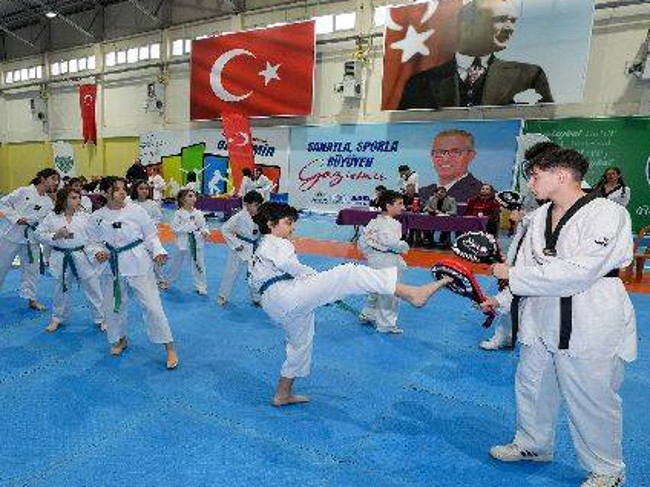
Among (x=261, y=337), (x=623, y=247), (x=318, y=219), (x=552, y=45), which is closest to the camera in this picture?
(x=623, y=247)

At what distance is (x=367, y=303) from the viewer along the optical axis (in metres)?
6.22

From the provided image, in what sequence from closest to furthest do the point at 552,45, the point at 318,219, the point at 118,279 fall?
1. the point at 118,279
2. the point at 552,45
3. the point at 318,219

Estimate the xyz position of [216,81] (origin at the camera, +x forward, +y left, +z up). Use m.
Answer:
(18.18, 4.27, 6.31)

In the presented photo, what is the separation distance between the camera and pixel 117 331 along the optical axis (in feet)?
15.4

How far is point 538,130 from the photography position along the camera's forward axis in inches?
559

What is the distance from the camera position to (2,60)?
2474 centimetres

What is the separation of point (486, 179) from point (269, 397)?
487 inches

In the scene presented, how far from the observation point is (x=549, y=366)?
306 cm

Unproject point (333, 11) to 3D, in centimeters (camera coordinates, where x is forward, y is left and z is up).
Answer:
(1652, -20, 793)

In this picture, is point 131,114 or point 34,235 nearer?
point 34,235

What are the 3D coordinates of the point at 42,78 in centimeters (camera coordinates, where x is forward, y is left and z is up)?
(2340, 1495, 872)

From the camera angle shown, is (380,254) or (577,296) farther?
(380,254)

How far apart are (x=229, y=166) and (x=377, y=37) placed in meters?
7.15

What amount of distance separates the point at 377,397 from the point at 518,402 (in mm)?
1221

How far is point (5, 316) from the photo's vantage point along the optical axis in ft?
18.3

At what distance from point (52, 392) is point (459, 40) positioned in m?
14.1

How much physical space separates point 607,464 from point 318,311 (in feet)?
12.9

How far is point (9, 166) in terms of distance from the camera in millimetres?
25689

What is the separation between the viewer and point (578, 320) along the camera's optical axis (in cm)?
280

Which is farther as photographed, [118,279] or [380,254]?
[380,254]

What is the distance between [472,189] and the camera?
14997 millimetres

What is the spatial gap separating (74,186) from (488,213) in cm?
902
